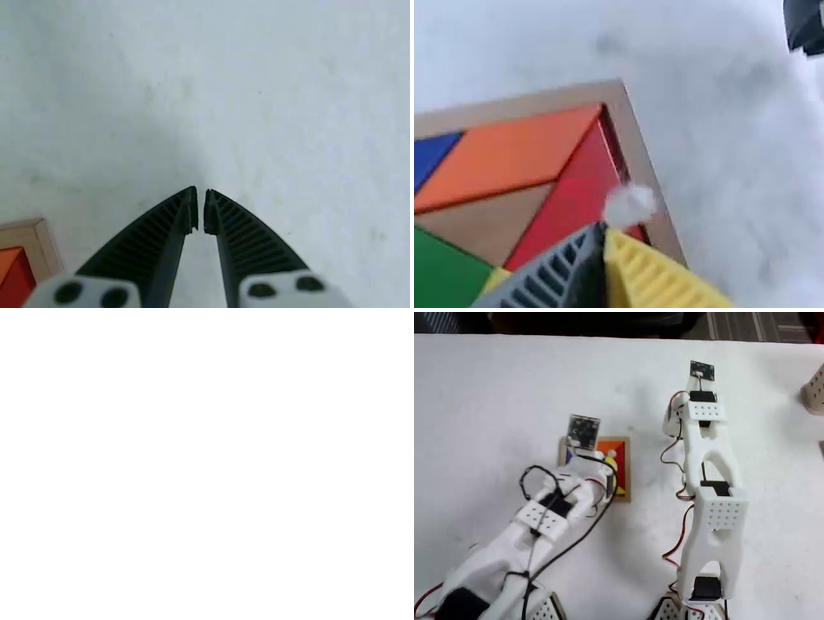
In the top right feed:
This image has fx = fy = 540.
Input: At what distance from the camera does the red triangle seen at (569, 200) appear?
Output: About 7.2 inches from the camera.
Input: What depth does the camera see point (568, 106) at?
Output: 7.8 inches.
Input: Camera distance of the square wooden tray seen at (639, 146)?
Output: Around 7.8 inches.
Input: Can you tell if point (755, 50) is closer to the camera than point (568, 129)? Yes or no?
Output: No.
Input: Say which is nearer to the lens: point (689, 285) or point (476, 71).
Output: Point (689, 285).
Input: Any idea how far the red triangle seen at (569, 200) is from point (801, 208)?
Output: Roughly 3.6 inches in a straight line.
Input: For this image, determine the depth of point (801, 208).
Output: 8.2 inches.
